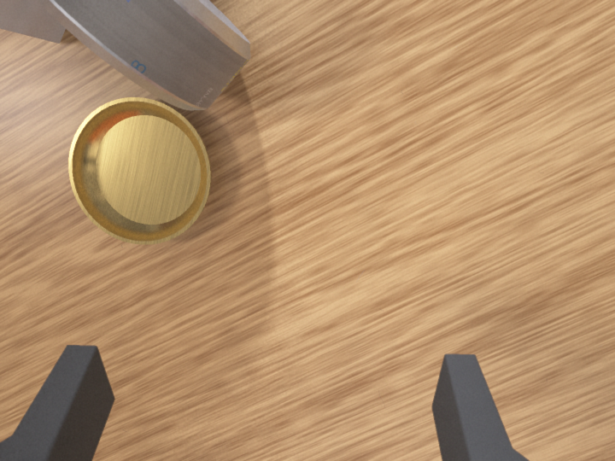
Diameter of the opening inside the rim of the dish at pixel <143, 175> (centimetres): 6.5
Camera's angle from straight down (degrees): 13
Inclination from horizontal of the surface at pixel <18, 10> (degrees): 90
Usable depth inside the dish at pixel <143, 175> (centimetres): 1.0
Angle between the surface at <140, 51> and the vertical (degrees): 54
